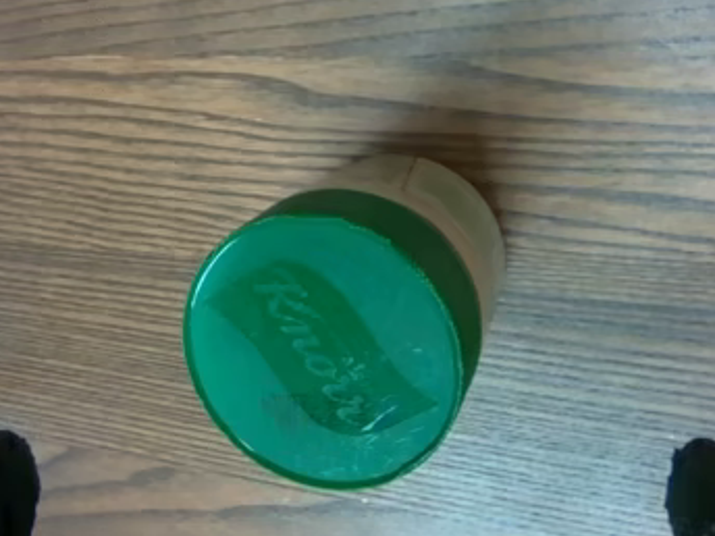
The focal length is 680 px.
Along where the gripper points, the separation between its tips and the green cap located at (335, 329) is 49 mm.
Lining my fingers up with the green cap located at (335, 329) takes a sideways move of 7 mm to the left.
